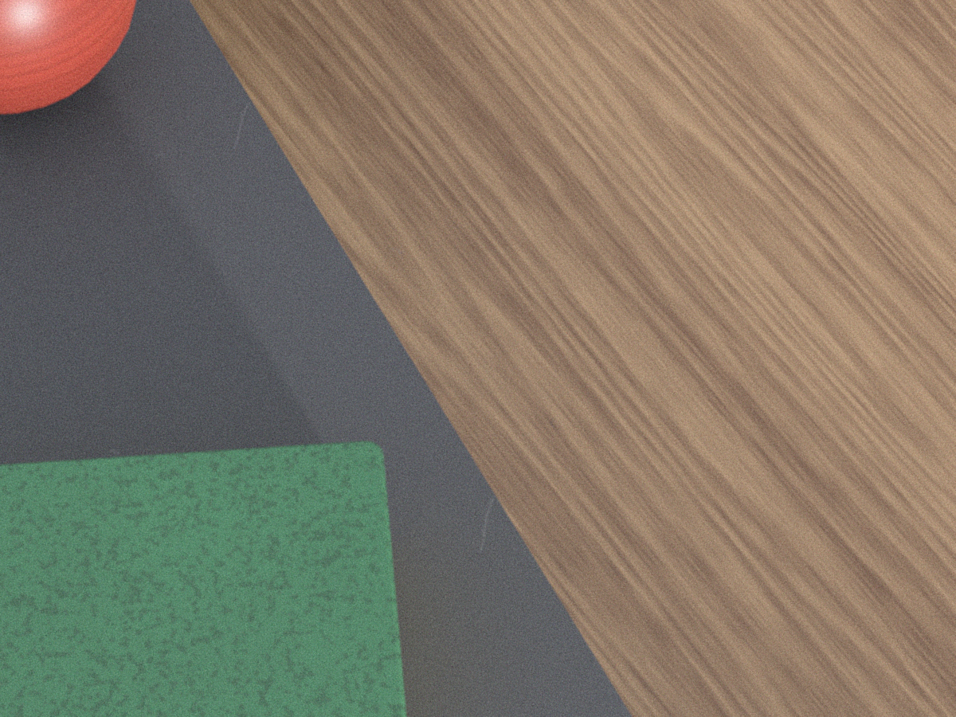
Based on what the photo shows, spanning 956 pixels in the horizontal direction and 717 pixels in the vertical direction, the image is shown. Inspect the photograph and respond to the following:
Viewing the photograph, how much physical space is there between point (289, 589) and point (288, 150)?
0.350 meters

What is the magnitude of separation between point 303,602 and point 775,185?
0.367 metres

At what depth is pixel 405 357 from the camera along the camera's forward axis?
814 millimetres

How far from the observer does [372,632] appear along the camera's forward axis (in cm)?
72.8

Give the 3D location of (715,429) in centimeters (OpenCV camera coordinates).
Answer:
(6.7, 2.0, 101.0)

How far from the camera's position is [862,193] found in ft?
3.478

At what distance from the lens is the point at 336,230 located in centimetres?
104.9

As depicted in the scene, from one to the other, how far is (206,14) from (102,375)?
0.307m

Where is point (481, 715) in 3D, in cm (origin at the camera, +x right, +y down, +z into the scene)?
(0.1, 7.6, 76.1)

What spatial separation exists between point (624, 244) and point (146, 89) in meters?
0.229

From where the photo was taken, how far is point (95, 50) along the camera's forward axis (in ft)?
2.700

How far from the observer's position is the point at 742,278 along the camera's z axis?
40.99 inches

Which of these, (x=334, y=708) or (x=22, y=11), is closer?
(x=334, y=708)

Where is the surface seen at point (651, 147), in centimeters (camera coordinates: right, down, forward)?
(5.2, -6.3, 106.9)

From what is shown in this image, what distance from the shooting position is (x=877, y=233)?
1052mm

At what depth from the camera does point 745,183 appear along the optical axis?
106.1 centimetres

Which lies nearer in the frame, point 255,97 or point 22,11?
point 22,11

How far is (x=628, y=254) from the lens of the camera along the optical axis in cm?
104.6

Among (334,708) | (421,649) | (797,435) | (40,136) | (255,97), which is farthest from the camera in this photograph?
(255,97)

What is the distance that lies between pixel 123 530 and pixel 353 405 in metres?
0.083

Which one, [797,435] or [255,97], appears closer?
[797,435]

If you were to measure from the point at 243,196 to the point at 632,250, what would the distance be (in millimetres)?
230

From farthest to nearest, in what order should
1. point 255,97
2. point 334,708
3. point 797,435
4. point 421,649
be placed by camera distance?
point 255,97
point 797,435
point 421,649
point 334,708
